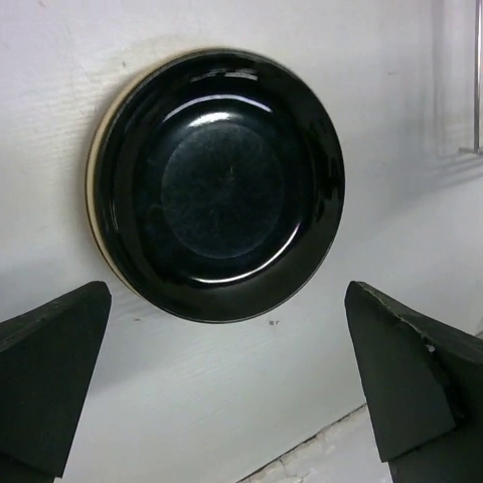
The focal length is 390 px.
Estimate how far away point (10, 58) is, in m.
0.176
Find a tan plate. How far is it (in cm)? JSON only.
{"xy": [91, 192], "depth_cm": 18.6}
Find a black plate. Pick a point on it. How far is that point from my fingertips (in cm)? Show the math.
Where the fingertips would meet: at (224, 290), depth ≈ 14.9 cm
Black plate: at (218, 185), depth ≈ 22.4 cm
Ahead = object depth - fingertip depth = 22.4 - 14.9 = 7.5 cm
Right of the fingertips ≈ -0.6 cm
Down from the fingertips ≈ -5.1 cm
Straight-line distance = sqrt(ahead^2 + right^2 + down^2) = sqrt(7.5^2 + (-0.6)^2 + (-5.1)^2) = 9.1 cm
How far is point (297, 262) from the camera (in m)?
0.247
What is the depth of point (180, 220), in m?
0.218
